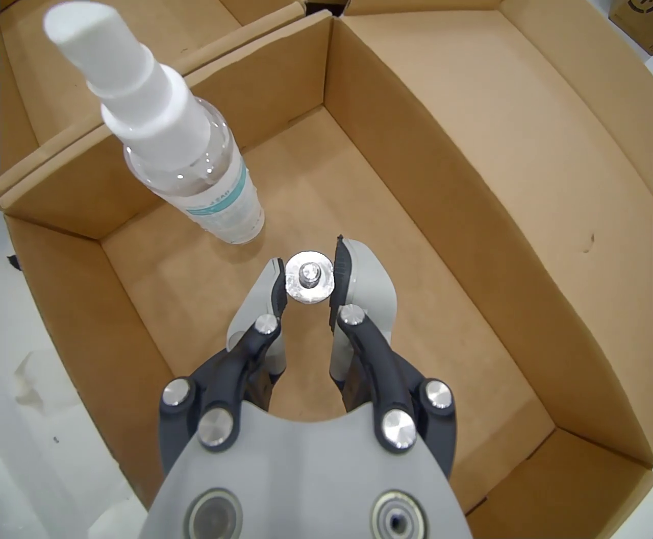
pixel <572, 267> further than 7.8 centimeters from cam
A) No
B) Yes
B
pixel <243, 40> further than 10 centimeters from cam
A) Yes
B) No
A
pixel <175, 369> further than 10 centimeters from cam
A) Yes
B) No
A
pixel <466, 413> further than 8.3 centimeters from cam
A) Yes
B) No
A
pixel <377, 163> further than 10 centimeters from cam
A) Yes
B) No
A
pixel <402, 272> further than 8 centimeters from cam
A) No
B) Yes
B
